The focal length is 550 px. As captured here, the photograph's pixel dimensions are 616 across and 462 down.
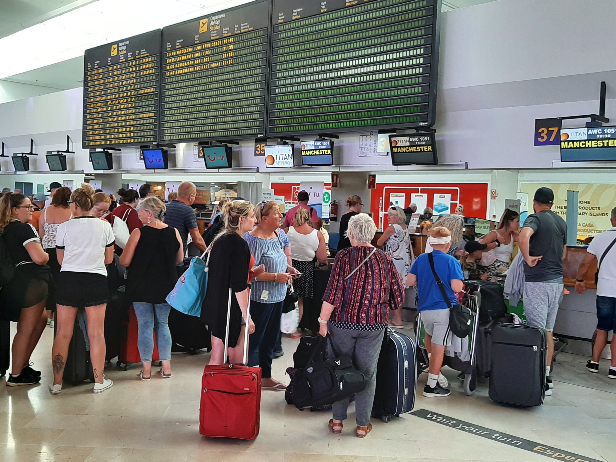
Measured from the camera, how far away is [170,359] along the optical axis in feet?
16.4

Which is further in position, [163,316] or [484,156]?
[484,156]

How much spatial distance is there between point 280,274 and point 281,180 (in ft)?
38.5

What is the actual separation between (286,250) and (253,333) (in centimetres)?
97

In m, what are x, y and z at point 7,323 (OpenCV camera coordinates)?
(-2.53, 0.78, 4.50)

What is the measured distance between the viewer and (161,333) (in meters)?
4.68

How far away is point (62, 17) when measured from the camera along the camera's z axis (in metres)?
11.0

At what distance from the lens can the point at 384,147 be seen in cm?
673

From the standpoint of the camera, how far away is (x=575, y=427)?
160 inches

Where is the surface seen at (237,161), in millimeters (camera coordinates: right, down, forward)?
(-1082, -1066, 8355)

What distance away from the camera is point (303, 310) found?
648 cm

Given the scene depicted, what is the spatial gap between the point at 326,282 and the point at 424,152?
1829mm

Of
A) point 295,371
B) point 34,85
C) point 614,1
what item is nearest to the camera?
point 295,371

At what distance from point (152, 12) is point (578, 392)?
931 centimetres

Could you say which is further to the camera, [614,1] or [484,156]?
[484,156]

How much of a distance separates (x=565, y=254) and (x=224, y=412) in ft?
14.3

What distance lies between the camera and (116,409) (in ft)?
13.0

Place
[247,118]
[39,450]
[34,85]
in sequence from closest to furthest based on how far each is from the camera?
[39,450] < [247,118] < [34,85]

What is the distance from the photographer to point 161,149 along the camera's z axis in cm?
894

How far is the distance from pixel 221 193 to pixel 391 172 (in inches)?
301

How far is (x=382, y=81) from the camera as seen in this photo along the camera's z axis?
6241mm

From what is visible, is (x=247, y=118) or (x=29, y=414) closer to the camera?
(x=29, y=414)

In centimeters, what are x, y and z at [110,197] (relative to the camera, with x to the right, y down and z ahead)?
(-216, -36, 588)
